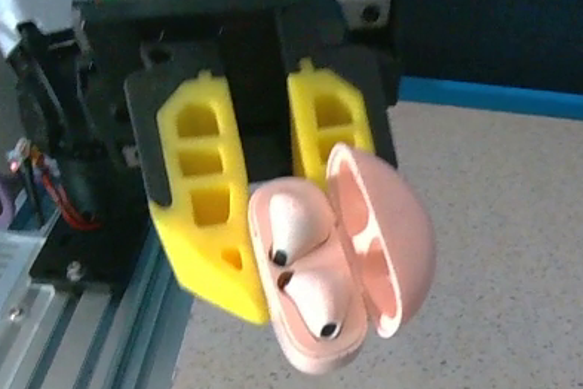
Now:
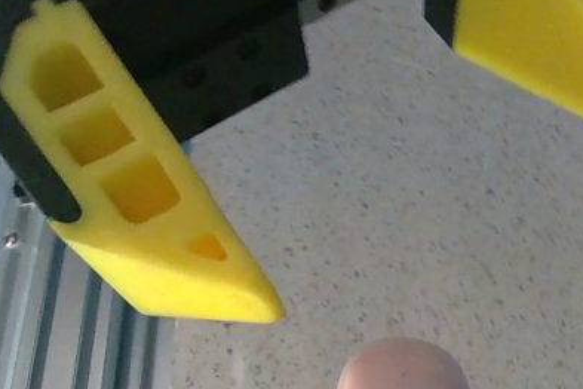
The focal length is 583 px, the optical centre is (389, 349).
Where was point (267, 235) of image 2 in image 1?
[257, 359]
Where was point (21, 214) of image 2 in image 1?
[30, 294]
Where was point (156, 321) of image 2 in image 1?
out of view
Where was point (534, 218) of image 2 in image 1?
out of view
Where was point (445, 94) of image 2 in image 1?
hidden
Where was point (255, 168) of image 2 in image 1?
hidden
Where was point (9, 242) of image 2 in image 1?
[13, 315]
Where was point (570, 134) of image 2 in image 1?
[507, 333]
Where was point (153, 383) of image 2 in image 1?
out of view
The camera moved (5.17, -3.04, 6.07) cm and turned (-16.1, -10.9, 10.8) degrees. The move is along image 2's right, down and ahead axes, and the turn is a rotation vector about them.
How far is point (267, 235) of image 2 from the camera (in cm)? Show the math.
In image 1: (257, 359)
Lens distortion: small
With the camera's turn undone = (257, 359) rotated by (16.1, 10.9, -10.8) degrees = (357, 209)
Shift in x = 357 - 267 = 90 px
Pixels from centre = 357 - 389 = -32 px
Depth = (focal length * move right - pixels from centre * move ahead) / shift = (583 * 5.17 - (-32) * 6.07) / 90 = (3014.11 - (-194.24)) / 90 = 3208.35 / 90 = 35.6 cm
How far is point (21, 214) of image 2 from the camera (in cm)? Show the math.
In image 1: (30, 294)
Lens distortion: small
With the camera's turn undone = (30, 294) rotated by (16.1, 10.9, -10.8) degrees = (136, 191)
Shift in x = 136 - 21 = 115 px
Pixels from centre = 136 - 389 = -253 px
Depth = (focal length * move right - pixels from centre * move ahead) / shift = (583 * 5.17 - (-253) * 6.07) / 115 = (3014.11 - (-1535.71)) / 115 = 4549.82 / 115 = 39.6 cm
